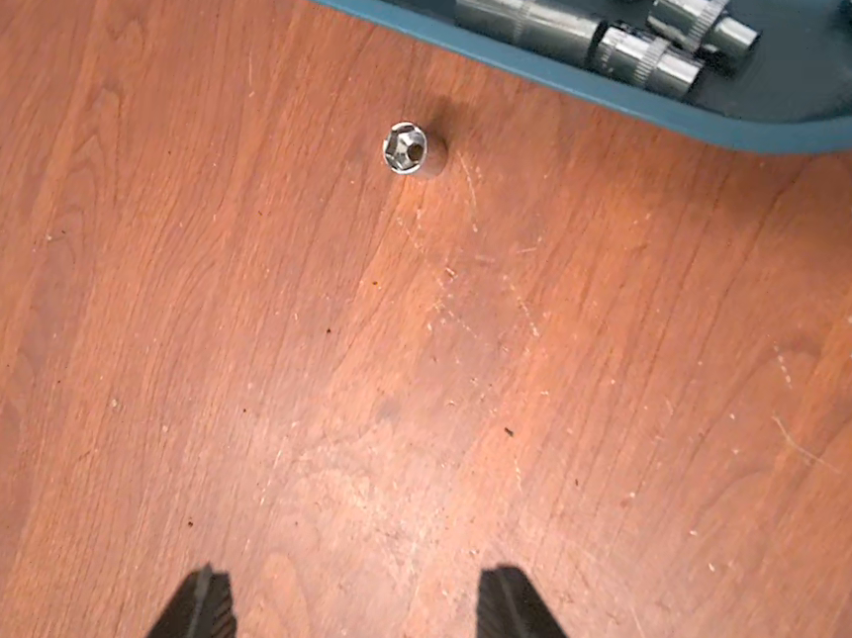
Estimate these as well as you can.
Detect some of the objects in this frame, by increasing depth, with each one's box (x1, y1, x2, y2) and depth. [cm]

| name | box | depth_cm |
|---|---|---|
| silver metal socket | [590, 24, 703, 99] | 19.8 |
| silver metal socket | [383, 122, 447, 179] | 23.2 |

